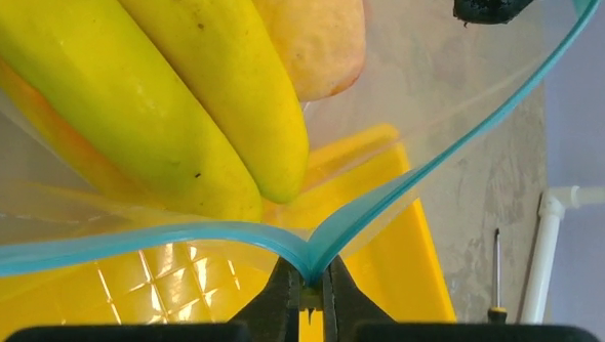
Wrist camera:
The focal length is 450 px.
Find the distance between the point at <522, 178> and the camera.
Approx. 62.5cm.
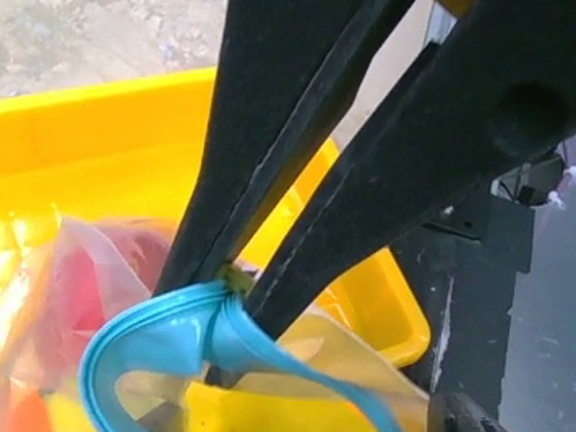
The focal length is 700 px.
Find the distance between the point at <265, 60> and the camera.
Approx. 8.5cm.
